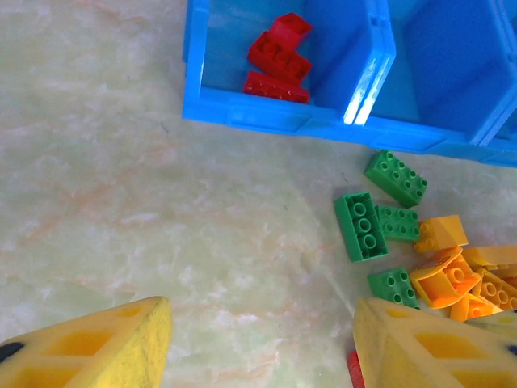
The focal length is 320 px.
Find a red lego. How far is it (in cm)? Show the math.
Position in the image: (262, 85)
Opposite edges: (246, 81), (308, 97)
Size in the image = sqrt((308 - 246)^2 + (97 - 81)^2) = 64 px
Real size ≈ 6.2 cm
Depth = focal length * real size / size in the image = 320 * 6.2 / 64 = 31.0 cm
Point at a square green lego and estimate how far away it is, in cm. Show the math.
Position in the image: (356, 214)
Opposite edges: (349, 195), (370, 258)
Size in the image = sqrt((370 - 349)^2 + (258 - 195)^2) = 66 px
Real size ≈ 6.5 cm
Depth = focal length * real size / size in the image = 320 * 6.5 / 66 = 31.5 cm
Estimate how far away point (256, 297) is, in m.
0.275
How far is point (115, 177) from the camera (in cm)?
27.3
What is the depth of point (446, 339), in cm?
7.0
